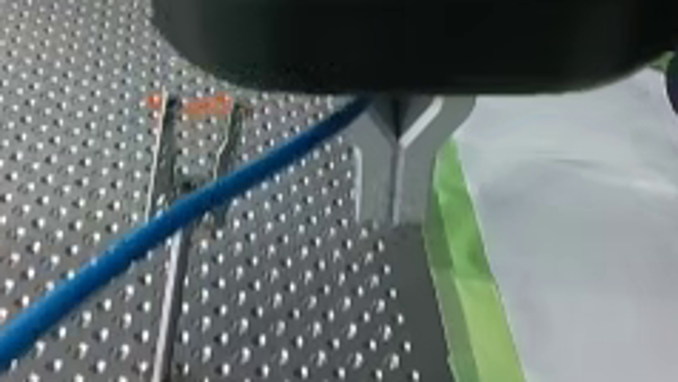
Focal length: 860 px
Depth reading at the orange-marked clip at [166, 149]? [centimetres]
33.2 cm
How far does the spot at pixel [12, 169] sit from the orange-marked clip at [166, 149]? [centimetres]
22.5 cm
distance from camera to the spot at pixel [12, 169]? [centimetres]
51.7 cm
Please give distance of the spot at pixel [294, 266] from the spot at pixel [84, 166]. [centimetres]
15.0 cm
Tell me the distance between the camera and the spot at pixel [591, 266]. [centimetres]
57.9 cm
Taking 80 cm as the threshold, is the spot at pixel [425, 260] beyond it from the camera?
No
Checking: how far is the spot at pixel [317, 249] from my camera right now? [centimetres]
52.0 cm
